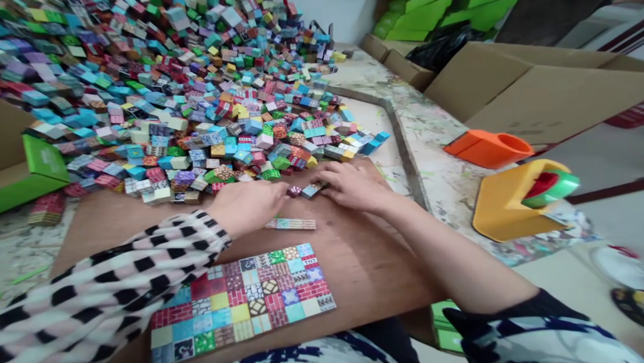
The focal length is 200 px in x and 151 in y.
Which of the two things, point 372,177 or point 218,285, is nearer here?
point 218,285

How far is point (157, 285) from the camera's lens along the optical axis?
0.502 feet

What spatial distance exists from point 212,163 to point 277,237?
7.41 inches

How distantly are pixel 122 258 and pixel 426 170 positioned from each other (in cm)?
54.3

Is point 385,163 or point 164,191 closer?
point 164,191

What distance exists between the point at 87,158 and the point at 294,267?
1.222 feet

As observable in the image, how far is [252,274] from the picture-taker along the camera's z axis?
0.827 feet

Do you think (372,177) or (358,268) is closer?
(358,268)

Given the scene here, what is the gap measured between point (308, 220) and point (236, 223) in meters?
0.13

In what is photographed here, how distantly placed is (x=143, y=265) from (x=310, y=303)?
198 millimetres

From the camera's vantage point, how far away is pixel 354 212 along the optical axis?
0.37 meters

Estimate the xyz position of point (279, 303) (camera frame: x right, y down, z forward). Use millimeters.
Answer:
(-52, 195, 242)

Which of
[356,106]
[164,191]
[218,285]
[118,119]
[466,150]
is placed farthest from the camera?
[356,106]

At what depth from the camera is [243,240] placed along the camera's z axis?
11.64 inches

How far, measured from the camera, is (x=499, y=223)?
1.272 ft

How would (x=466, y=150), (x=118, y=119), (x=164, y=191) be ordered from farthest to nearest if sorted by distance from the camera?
(x=466, y=150) → (x=118, y=119) → (x=164, y=191)

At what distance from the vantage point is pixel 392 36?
920 mm

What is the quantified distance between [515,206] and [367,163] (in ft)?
0.84

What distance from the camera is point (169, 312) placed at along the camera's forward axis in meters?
0.21

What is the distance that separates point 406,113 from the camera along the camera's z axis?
643 millimetres

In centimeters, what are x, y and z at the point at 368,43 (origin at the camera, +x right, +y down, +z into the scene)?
(20.9, -83.6, 95.9)

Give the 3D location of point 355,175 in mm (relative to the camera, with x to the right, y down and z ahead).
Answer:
(48, -11, 310)

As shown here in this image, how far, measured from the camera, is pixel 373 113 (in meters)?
0.61
